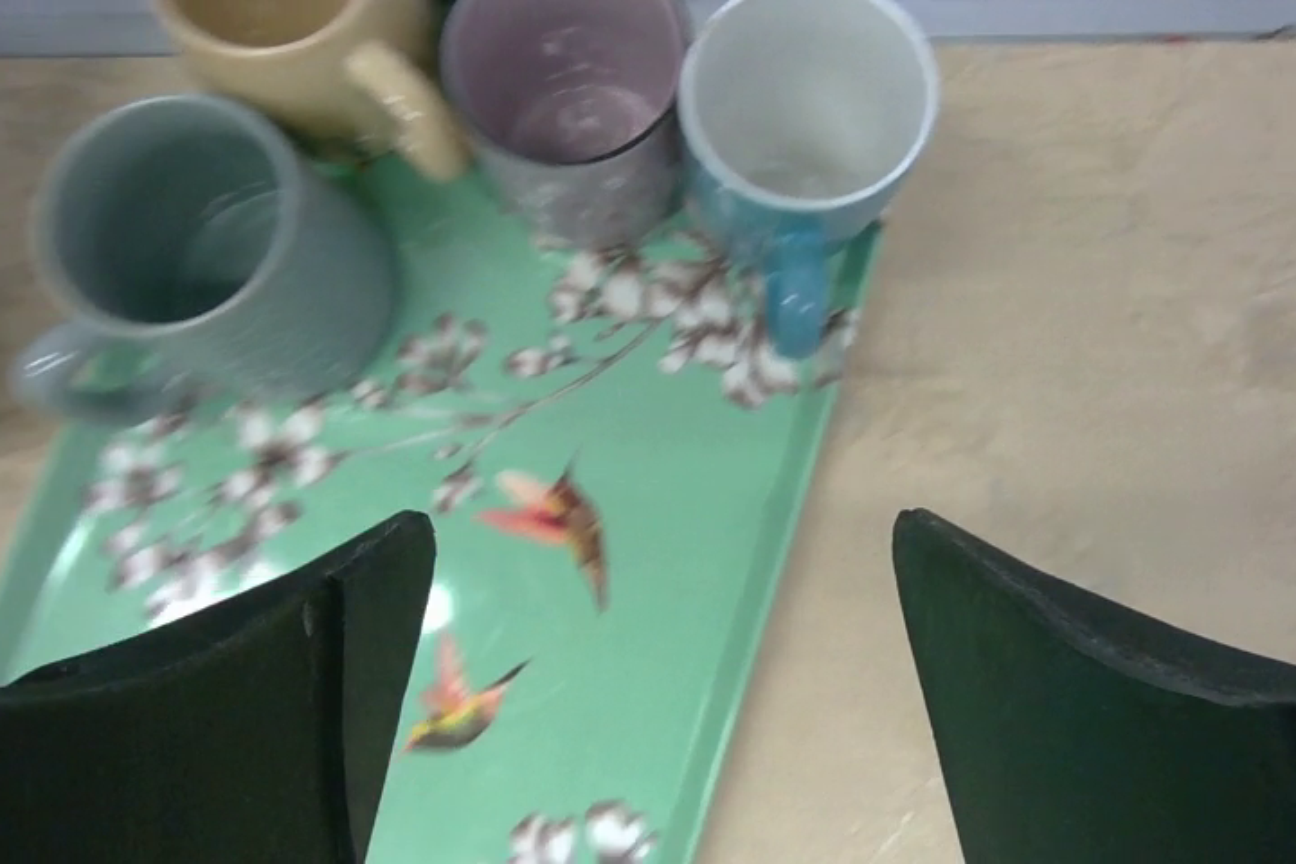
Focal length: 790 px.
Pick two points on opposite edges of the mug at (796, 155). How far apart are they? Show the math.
Real size ~ 7.5 cm
Opposite edges: (679, 93), (886, 203)
Size in the image = sqrt((886 - 679)**2 + (203 - 93)**2) = 234 px
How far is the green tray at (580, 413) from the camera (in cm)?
34.5
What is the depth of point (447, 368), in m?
0.344
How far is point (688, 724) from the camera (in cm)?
32.1
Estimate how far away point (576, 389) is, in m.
0.341
